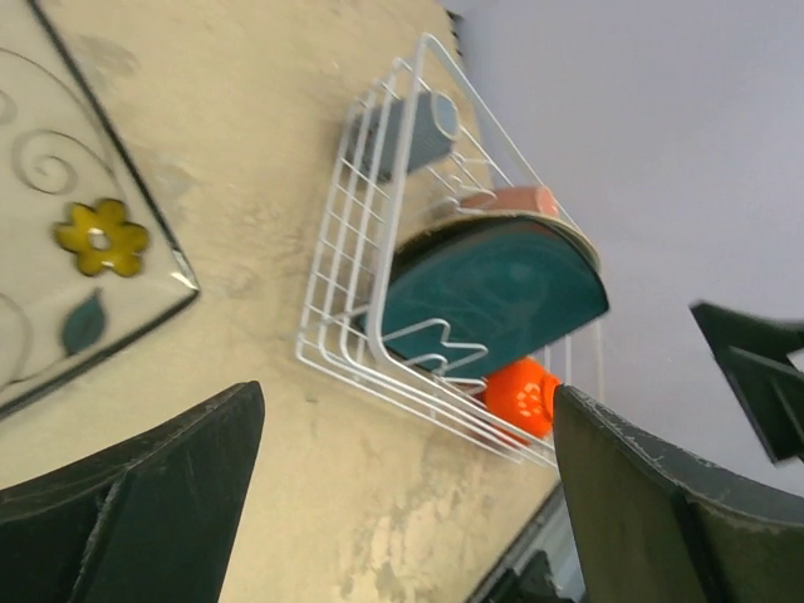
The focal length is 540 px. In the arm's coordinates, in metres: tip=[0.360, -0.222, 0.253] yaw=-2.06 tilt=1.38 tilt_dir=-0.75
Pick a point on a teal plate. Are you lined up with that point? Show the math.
Teal plate: at (505, 279)
Where the gripper would land if it went straight down: (46, 458)
Error right in the image ≈ 0.238 m
Error up in the image ≈ 0.157 m
Image right, in the arm's axes = (cos(yaw), sin(yaw)) = (cos(-2.06), sin(-2.06)) = (-0.470, -0.883)
Image up, in the arm's axes = (-sin(yaw), cos(yaw)) = (0.883, -0.470)
Move = error right × image right + error up × image up = 0.238 × (-0.470, -0.883) + 0.157 × (0.883, -0.470) = (0.027, -0.284) m
Target = tip + move = (0.360, -0.222) + (0.027, -0.284) = (0.387, -0.506) m
Distance to move = √(0.027² + (-0.284)²) = 0.285 m
Lined up (within 0.02 m)? 0.285 ≥ 0.02, so no
